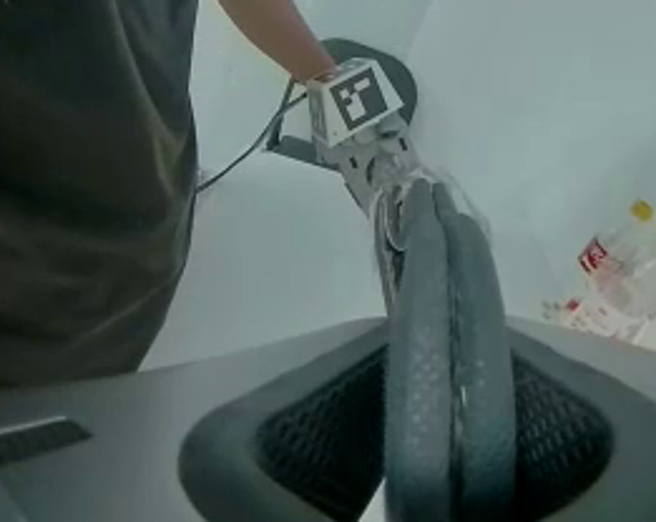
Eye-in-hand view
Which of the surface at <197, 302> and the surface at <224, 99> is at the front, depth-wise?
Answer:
the surface at <197, 302>
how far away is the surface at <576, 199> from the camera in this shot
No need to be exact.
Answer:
542 mm
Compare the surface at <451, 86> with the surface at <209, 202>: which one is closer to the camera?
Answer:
the surface at <209, 202>
